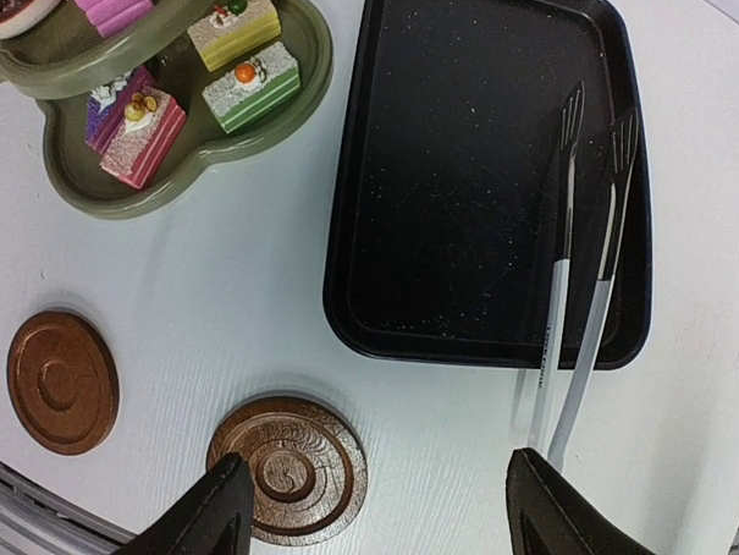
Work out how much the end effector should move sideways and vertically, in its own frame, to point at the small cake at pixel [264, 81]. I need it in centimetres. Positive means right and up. (-7.3, 8.3)
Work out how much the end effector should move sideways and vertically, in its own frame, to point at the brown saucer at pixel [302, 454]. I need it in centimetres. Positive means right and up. (-5.1, -13.8)
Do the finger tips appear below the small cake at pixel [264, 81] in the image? yes
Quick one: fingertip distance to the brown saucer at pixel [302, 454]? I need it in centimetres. 18.4
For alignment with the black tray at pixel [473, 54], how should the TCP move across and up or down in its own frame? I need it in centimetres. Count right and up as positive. (7.9, 10.3)
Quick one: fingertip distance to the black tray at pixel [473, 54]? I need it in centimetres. 32.1
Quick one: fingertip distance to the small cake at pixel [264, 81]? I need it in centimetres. 24.2
